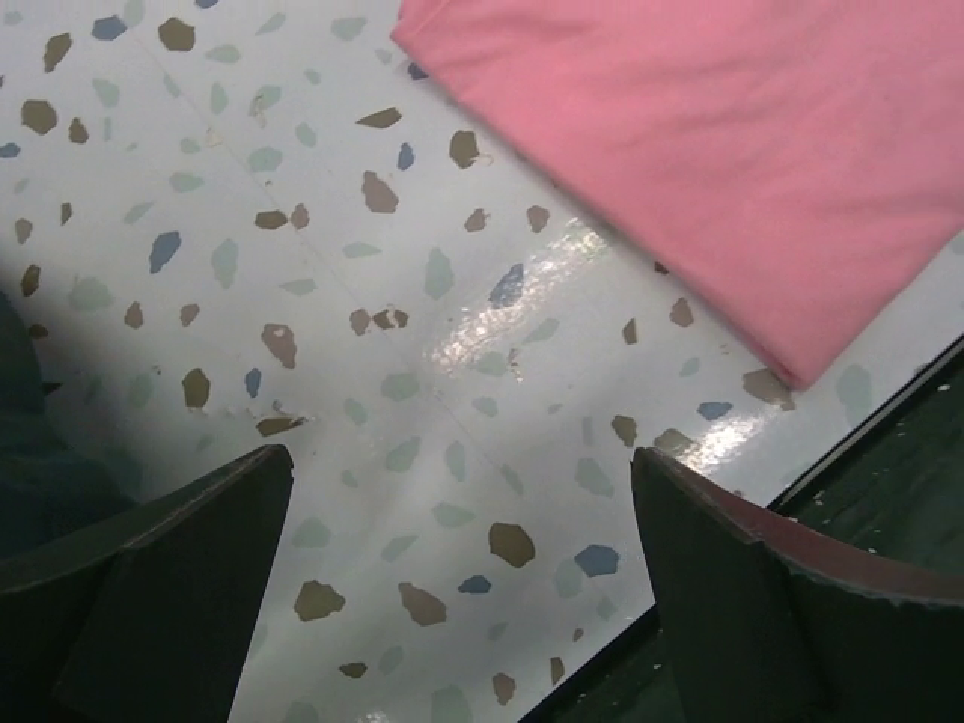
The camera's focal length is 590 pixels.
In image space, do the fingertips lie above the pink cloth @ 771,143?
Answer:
No.
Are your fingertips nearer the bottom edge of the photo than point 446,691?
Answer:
No.
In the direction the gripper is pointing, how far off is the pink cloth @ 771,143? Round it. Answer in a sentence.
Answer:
The fingertips would draw even with the pink cloth @ 771,143 after a forward move of 12 centimeters.
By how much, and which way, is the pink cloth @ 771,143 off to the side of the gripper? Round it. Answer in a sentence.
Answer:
Relative to the jaws, the side-to-side position of the pink cloth @ 771,143 is 11 centimeters to the right.
